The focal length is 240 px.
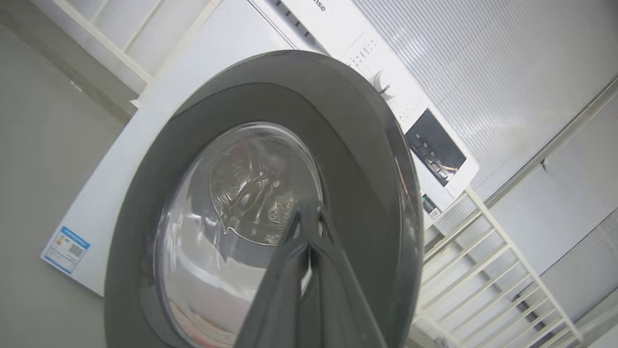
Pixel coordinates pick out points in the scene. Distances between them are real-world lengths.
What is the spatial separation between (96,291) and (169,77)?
0.497 meters

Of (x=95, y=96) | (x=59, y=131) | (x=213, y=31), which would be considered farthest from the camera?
(x=95, y=96)

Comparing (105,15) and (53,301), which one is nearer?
(53,301)

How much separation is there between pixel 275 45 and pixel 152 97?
9.10 inches

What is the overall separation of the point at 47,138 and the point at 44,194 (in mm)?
258

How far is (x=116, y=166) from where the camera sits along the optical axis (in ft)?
1.413

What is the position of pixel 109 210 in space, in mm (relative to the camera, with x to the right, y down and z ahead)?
(-394, 78, 453)

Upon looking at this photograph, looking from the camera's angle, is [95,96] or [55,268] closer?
[55,268]

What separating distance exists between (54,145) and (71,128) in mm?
126

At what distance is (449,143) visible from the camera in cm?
45.3

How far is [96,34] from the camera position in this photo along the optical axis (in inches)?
40.02

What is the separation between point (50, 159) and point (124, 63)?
0.611m

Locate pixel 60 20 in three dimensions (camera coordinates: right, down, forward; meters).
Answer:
(-1.188, -0.717, 1.036)

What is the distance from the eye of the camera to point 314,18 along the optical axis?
1.254 feet

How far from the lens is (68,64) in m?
0.965

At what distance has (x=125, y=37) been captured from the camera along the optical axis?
3.371ft

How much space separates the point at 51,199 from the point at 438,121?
952mm

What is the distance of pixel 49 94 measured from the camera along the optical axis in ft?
2.796

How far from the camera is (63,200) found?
0.614 m

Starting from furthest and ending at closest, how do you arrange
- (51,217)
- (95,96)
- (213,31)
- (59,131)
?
(95,96)
(59,131)
(51,217)
(213,31)

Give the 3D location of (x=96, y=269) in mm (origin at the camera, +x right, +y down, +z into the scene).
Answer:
(-455, 211, 486)

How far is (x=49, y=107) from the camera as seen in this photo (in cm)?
81.2

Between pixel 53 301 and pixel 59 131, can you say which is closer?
pixel 53 301
